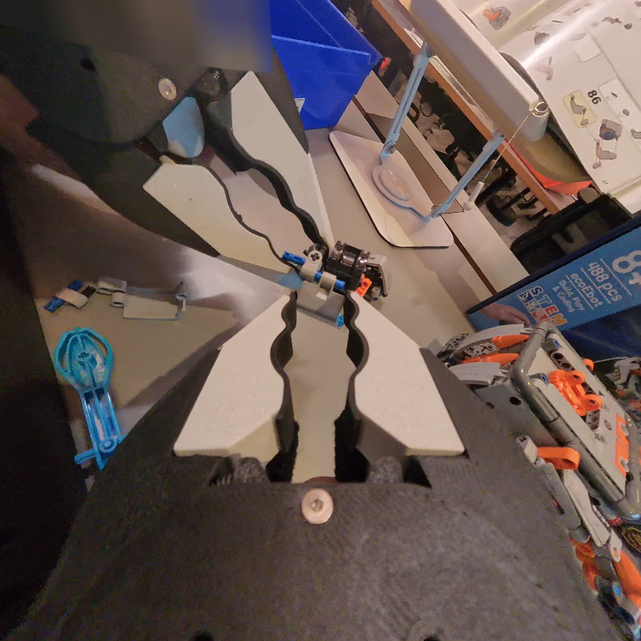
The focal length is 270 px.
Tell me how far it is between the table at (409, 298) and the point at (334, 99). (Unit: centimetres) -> approximately 29.8 centimetres
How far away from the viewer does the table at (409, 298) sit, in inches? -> approximately 12.9 inches
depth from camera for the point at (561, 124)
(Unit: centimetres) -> approximately 23.6 centimetres
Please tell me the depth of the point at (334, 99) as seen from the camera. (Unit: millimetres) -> approximately 375 millimetres
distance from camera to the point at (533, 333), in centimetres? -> approximately 18.8 centimetres
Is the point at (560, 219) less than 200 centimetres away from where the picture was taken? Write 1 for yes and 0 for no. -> 1
